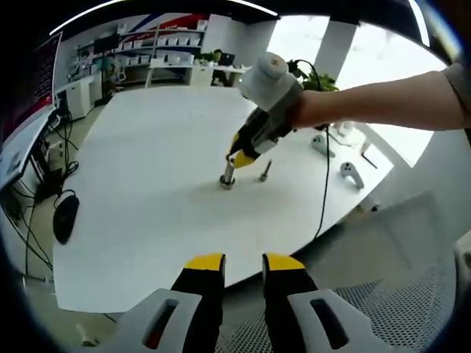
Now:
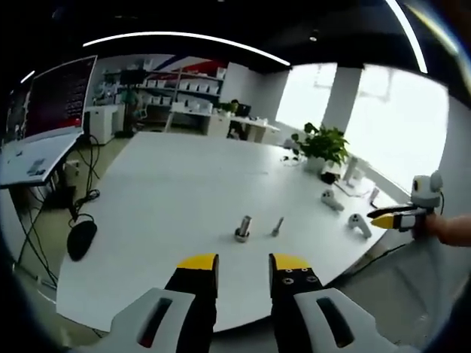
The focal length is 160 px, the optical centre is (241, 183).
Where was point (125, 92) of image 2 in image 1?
[100, 60]
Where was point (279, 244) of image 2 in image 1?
[268, 191]
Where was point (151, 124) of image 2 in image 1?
[131, 85]
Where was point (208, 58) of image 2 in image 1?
[187, 12]
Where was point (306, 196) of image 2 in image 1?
[295, 140]
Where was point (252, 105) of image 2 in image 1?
[236, 54]
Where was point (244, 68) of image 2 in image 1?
[227, 18]
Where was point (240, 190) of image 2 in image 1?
[224, 135]
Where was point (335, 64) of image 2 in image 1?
[327, 17]
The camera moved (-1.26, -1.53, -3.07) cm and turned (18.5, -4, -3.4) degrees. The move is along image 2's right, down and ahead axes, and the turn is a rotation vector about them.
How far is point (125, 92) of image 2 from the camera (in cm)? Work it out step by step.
Same point in image 1: (100, 60)
Lens distortion: too large to triangulate
Depth ≈ 244.7 cm
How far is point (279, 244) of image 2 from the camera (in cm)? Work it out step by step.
Same point in image 1: (268, 191)
Lens distortion: too large to triangulate
Depth ≈ 38.6 cm
